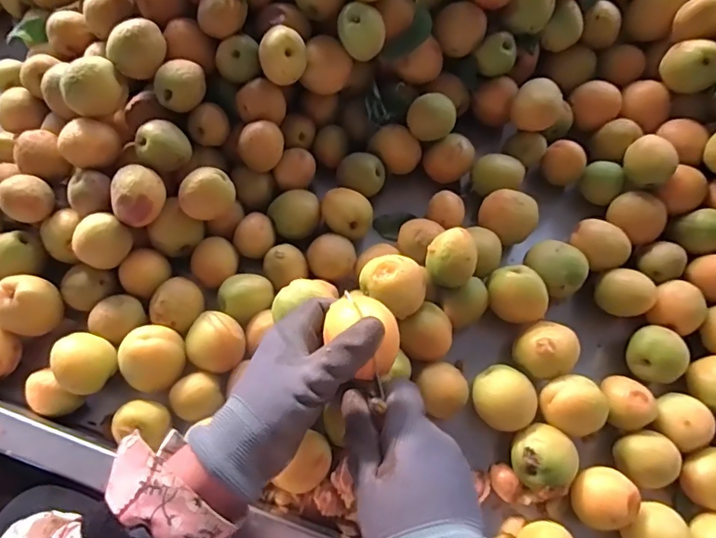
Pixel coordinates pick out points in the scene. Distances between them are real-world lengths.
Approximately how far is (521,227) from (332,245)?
173 millimetres

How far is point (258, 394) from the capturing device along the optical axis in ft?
0.94

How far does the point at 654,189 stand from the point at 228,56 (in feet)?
1.33

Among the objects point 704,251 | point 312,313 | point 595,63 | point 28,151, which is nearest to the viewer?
point 312,313

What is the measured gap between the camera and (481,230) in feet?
1.46

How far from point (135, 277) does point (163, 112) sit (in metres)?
0.14

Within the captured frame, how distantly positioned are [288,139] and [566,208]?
30.2cm

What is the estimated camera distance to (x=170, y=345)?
37.9 centimetres

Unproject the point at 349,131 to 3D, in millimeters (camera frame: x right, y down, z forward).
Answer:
(-9, -135, 485)

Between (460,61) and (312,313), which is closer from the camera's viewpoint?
(312,313)

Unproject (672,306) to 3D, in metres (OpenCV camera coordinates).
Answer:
(0.274, 0.033, 0.439)

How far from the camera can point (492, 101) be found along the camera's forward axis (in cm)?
50.1

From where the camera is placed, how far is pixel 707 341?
43.8 cm

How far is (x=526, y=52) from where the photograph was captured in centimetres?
49.9

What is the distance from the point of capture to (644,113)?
504 mm

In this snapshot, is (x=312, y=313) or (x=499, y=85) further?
(x=499, y=85)

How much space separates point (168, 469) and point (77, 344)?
0.15 meters

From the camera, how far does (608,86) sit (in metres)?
0.51

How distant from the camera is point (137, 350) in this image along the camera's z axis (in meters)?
0.37

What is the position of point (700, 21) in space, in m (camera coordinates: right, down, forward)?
(0.325, -0.235, 0.488)

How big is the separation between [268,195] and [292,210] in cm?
3.4

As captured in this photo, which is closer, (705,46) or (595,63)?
(705,46)

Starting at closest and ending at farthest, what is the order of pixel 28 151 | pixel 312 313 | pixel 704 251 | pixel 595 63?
pixel 312 313 < pixel 28 151 < pixel 704 251 < pixel 595 63
